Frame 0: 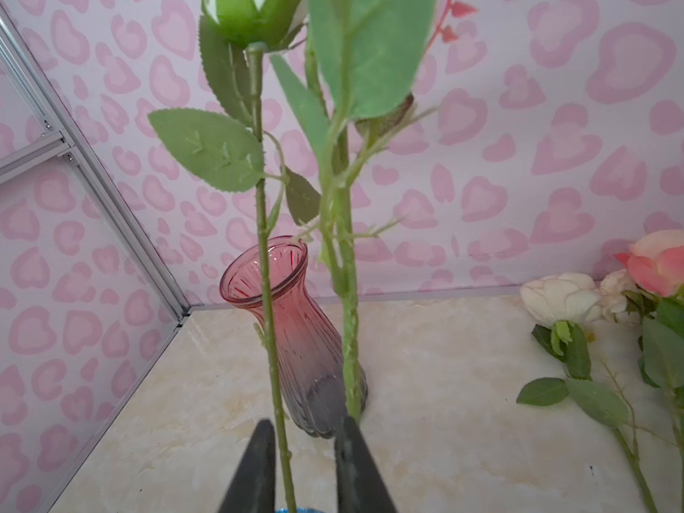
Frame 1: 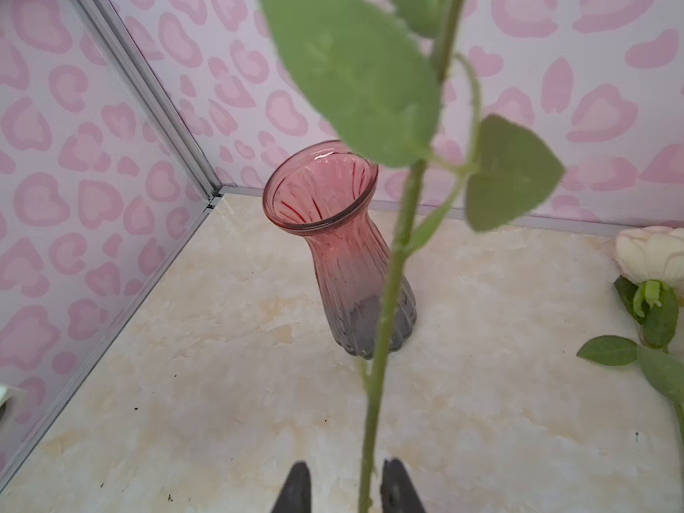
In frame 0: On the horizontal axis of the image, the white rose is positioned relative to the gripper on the right.
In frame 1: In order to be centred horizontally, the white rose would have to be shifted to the left.
